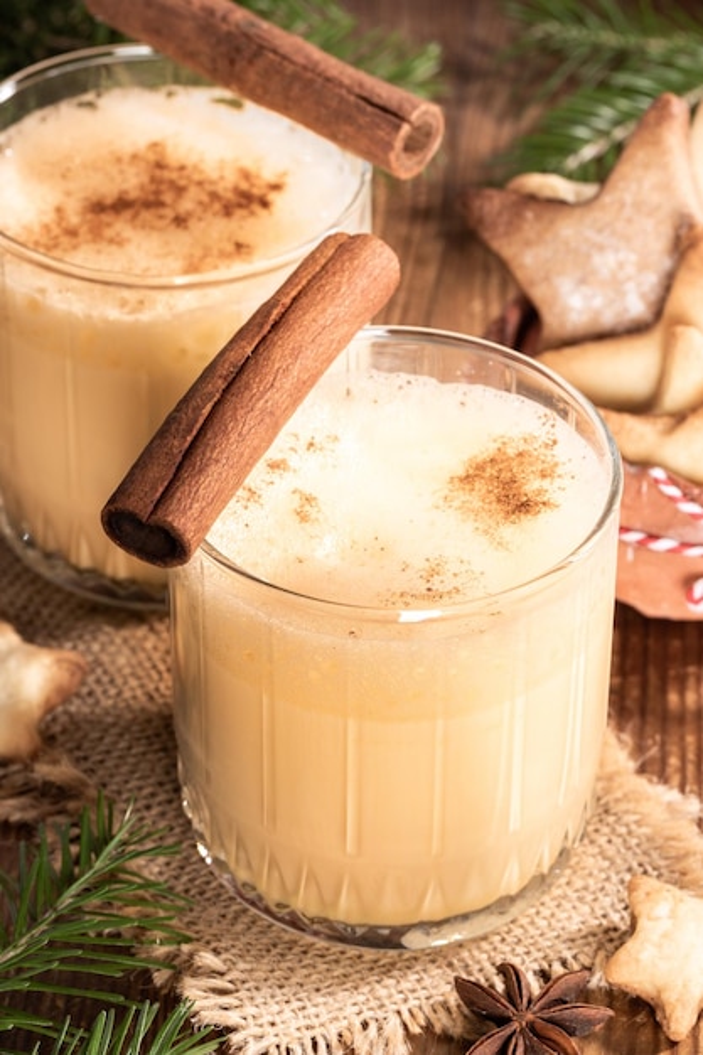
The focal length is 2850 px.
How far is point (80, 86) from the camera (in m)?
0.634
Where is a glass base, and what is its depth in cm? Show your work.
Location: (390, 934)
Edge pixels: (218, 877), (525, 910)
Apparent size = √((525 - 218)² + (910 - 877)²) = 309 px
True size ≈ 5.8 cm
Depth = focal length · true size / apparent size = 2850 · 5.8 / 309 = 53.5 cm
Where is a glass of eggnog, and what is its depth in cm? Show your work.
Location: (403, 646)
Edge pixels: (338, 939), (469, 337)
Apparent size = √((469 - 338)² + (939 - 337)²) = 616 px
True size ≈ 11.1 cm
Depth = focal length · true size / apparent size = 2850 · 11.1 / 616 = 51.4 cm
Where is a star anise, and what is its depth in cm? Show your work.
Location: (531, 1013)
Edge pixels: (469, 1010), (609, 1017)
Apparent size = √((609 - 469)² + (1017 - 1010)²) = 140 px
True size ≈ 2.5 cm
Depth = focal length · true size / apparent size = 2850 · 2.5 / 140 = 50.9 cm
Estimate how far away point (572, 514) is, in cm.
51.2
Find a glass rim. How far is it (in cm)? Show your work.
Location: (482, 599)
Edge pixels: (307, 602), (590, 403)
Apparent size = √((590 - 307)² + (602 - 403)²) = 346 px
True size ≈ 6.2 cm
Depth = focal length · true size / apparent size = 2850 · 6.2 / 346 = 51.1 cm
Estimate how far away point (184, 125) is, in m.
0.623
